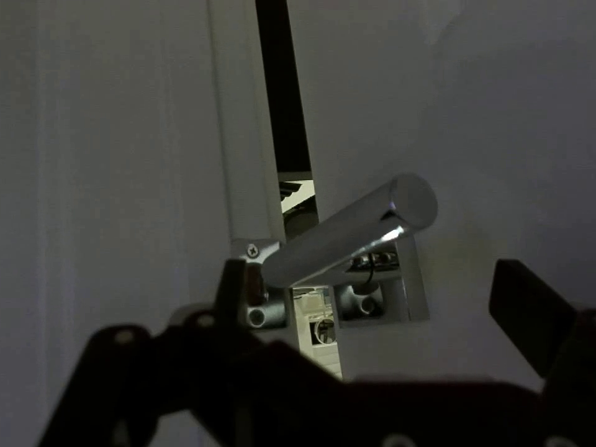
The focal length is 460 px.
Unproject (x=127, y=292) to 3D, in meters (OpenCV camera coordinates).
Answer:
(-0.093, 0.037, 0.244)

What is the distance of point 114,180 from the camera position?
257 mm

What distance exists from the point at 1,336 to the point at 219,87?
194 mm

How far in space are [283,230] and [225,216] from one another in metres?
0.049

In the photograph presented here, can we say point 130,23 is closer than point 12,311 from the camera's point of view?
No

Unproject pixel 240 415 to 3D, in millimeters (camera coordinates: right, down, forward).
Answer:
(-12, 41, 97)

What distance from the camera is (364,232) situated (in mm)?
162

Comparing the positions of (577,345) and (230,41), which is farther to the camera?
(230,41)

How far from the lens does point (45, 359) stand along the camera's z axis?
0.738 ft

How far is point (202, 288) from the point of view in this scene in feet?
0.856

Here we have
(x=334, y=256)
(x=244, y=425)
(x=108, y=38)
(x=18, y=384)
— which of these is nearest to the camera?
(x=244, y=425)

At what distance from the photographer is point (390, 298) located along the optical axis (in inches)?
9.70

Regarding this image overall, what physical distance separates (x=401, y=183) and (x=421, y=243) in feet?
0.315

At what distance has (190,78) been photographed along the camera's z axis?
29.3 cm

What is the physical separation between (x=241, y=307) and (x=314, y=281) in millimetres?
98

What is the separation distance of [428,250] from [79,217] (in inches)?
7.36

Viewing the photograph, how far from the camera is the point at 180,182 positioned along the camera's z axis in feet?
0.892

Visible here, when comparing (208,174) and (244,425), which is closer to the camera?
(244,425)

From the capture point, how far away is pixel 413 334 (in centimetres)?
23.9

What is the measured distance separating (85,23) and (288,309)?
0.218 m

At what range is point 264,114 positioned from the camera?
0.327 meters

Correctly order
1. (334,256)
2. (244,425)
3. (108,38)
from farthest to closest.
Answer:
(108,38), (334,256), (244,425)

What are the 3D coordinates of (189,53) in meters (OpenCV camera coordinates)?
(-0.072, -0.112, 0.297)
